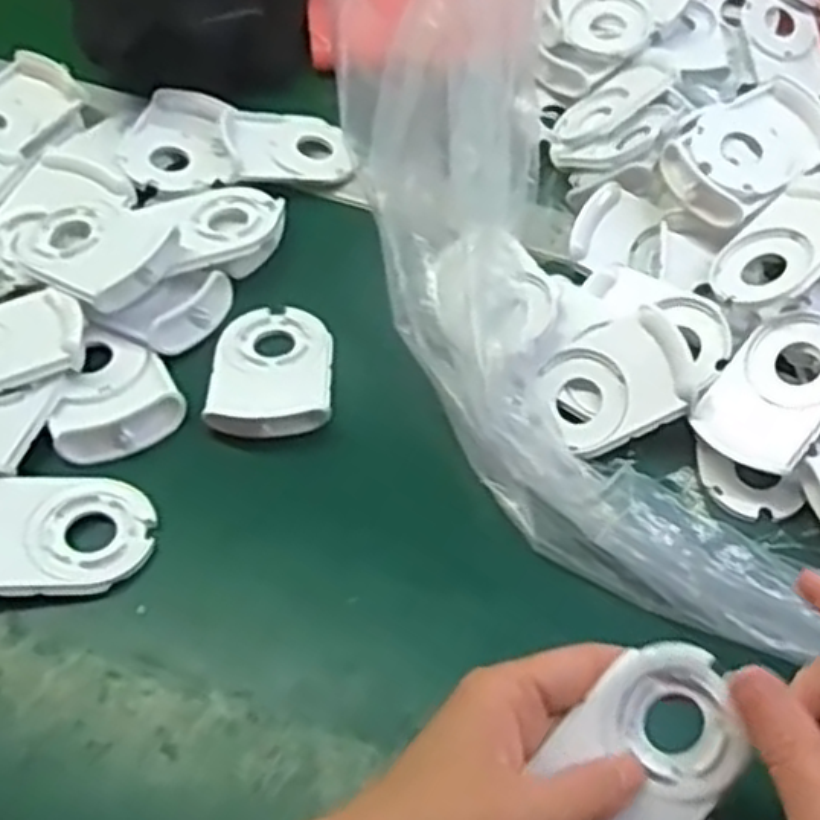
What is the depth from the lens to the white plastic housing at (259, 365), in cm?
50.2
